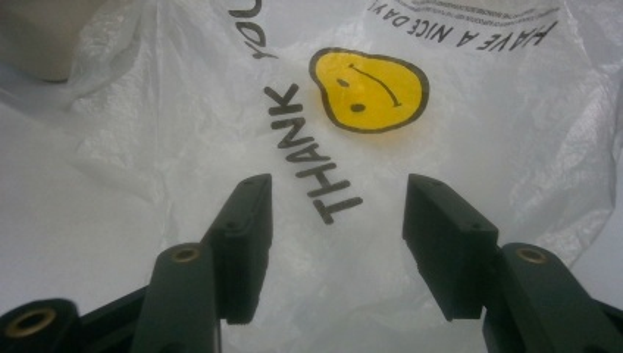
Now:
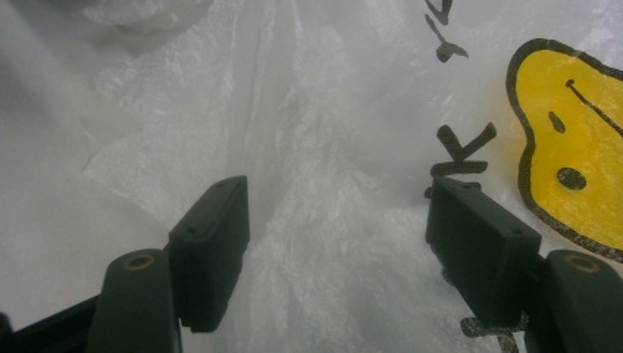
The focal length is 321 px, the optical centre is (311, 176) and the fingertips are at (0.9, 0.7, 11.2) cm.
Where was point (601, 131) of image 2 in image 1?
[373, 85]
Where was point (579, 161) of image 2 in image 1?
[362, 99]
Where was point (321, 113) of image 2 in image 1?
[201, 97]
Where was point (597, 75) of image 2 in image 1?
[365, 60]
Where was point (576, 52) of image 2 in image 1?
[351, 50]
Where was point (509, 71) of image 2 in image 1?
[309, 64]
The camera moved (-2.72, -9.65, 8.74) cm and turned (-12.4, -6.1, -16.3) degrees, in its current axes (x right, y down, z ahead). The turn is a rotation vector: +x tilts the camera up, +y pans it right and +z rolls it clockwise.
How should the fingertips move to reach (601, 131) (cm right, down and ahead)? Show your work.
Match in image 1: (373, 85)
Lens distortion: small
With the camera's turn undone = (373, 85) rotated by (12.4, 6.1, 16.3) degrees = (453, 30)
Shift in x = 453 - 601 = -148 px
Pixels from centre = 453 - 311 = 142 px
Depth = (focal length · move right - pixels from centre · move ahead) / shift = (321 · (-2.72) - 142 · 8.74) / (-148) = (-873.12 - 1241.08) / (-148) = -2114.2 / (-148) = 14.3 cm
Right of the camera ≈ 13.1 cm
Down from the camera ≈ -2.0 cm
Offset = (right, down, depth) - fingertips = (13.1, -2.0, 14.3) - (0.9, 0.7, 11.2) = (12.2, -2.7, 3.1) cm
Between the fingers? no
